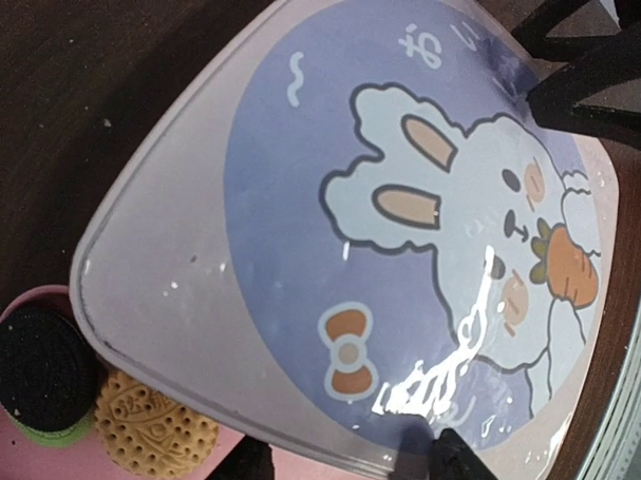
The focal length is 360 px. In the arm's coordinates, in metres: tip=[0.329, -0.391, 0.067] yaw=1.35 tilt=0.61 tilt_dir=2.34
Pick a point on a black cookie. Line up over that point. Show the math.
Black cookie: pixel (48, 363)
Where the gripper would land: (350, 448)
Offset right in the picture ≈ -0.100 m
Offset up in the picture ≈ 0.019 m
Picture right, in the arm's axes = (cos(yaw), sin(yaw)) = (cos(1.35), sin(1.35)) = (0.219, 0.976)
Picture up, in the arm's axes = (-sin(yaw), cos(yaw)) = (-0.976, 0.219)
Move = offset right * picture right + offset up * picture up = -0.100 * (0.219, 0.976) + 0.019 * (-0.976, 0.219) = (-0.040, -0.093) m
Target = tip + move = (0.329, -0.391) + (-0.040, -0.093) = (0.289, -0.484) m
Distance to move = sqrt((-0.040)^2 + (-0.093)^2) = 0.101 m
Lined up already (within 0.02 m)? 0.101 >= 0.02, so no
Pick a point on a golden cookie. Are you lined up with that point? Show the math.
Golden cookie: pixel (153, 437)
Where the gripper would land: (350, 448)
Offset right in the picture ≈ -0.063 m
Offset up in the picture ≈ -0.009 m (measured parallel to the ground, though from here the point appears above the landing spot)
Picture right, in the arm's axes = (cos(yaw), sin(yaw)) = (cos(1.35), sin(1.35)) = (0.219, 0.976)
Picture up, in the arm's axes = (-sin(yaw), cos(yaw)) = (-0.976, 0.219)
Move = offset right * picture right + offset up * picture up = -0.063 * (0.219, 0.976) + (-0.009) * (-0.976, 0.219) = (-0.005, -0.063) m
Target = tip + move = (0.329, -0.391) + (-0.005, -0.063) = (0.324, -0.454) m
Distance to move = sqrt((-0.005)^2 + (-0.063)^2) = 0.063 m
Lined up (within 0.02 m)? 0.063 >= 0.02, so no
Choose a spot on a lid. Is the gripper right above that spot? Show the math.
Lid: pixel (349, 255)
Where the gripper would land: (350, 448)
Offset right in the picture ≈ -0.005 m
Offset up in the picture ≈ 0.054 m
Picture right, in the arm's axes = (cos(yaw), sin(yaw)) = (cos(1.35), sin(1.35)) = (0.219, 0.976)
Picture up, in the arm's axes = (-sin(yaw), cos(yaw)) = (-0.976, 0.219)
Move = offset right * picture right + offset up * picture up = -0.005 * (0.219, 0.976) + 0.054 * (-0.976, 0.219) = (-0.054, 0.007) m
Target = tip + move = (0.329, -0.391) + (-0.054, 0.007) = (0.275, -0.384) m
Distance to move = sqrt((-0.054)^2 + 0.007^2) = 0.054 m
Lined up (within 0.02 m)? 0.054 >= 0.02, so no
